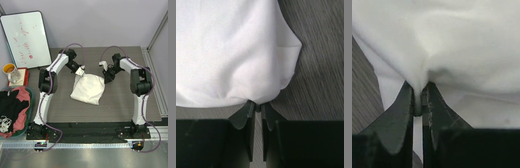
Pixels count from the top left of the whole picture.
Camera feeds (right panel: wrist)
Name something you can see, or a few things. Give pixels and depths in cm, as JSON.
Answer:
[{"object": "white fabric", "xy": [422, 76], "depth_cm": 14.0}]

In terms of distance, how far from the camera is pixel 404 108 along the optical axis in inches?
4.24

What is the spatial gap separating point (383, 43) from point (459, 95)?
54mm

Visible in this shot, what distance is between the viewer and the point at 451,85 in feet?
0.502

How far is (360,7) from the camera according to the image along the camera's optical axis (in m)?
0.144

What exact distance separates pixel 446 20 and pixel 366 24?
0.041 m

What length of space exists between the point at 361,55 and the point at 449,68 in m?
0.086

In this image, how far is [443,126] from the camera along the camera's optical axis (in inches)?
3.51

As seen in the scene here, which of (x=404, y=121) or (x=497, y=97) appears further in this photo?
(x=497, y=97)

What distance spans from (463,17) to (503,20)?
0.020 meters

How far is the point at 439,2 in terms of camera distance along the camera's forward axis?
0.142 meters

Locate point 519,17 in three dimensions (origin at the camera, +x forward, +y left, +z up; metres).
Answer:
(0.138, -0.041, 0.032)

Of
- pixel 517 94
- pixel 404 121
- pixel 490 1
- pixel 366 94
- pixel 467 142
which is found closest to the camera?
pixel 467 142

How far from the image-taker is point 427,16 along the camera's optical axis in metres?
0.143

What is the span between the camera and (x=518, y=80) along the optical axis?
14.3 centimetres

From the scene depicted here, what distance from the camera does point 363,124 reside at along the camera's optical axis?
0.213m

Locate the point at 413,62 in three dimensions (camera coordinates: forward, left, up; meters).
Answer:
(0.141, 0.011, 0.011)

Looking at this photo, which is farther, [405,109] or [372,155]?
[405,109]
